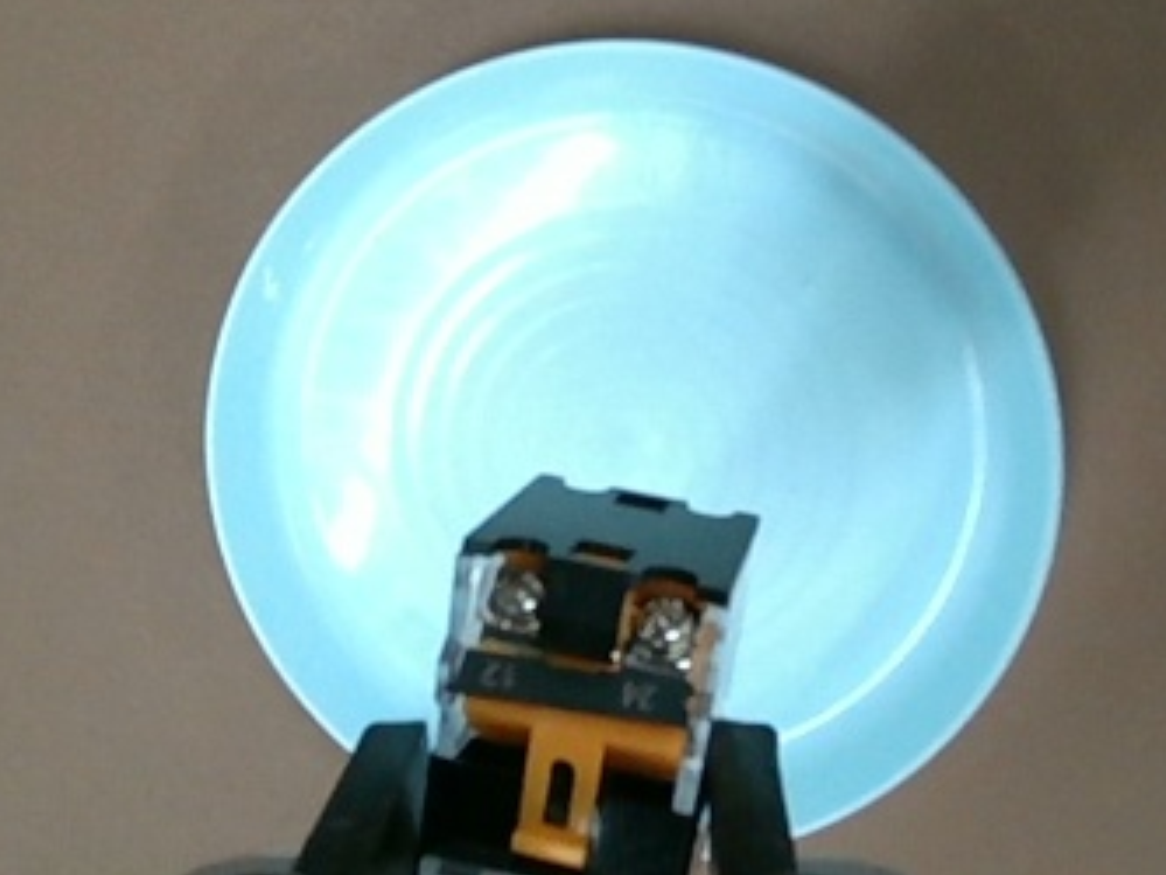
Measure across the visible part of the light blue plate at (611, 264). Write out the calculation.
Physical size ≈ 18.2 cm
Opposite edges: (222, 339), (1058, 498)
Apparent size = √((1058 − 222)² + (498 − 339)²) = 851 px
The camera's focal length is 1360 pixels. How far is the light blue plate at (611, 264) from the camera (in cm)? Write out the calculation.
Depth = focal length × physical size / apparent size = 1360 × 18.2 / 851 = 29.1 cm
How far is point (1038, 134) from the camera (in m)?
0.288
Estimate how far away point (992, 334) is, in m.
0.284
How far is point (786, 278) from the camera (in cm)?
29.3
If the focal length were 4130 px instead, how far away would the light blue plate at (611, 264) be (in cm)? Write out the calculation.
Depth = focal length × physical size / apparent size = 4130 × 18.2 / 851 = 88.3 cm
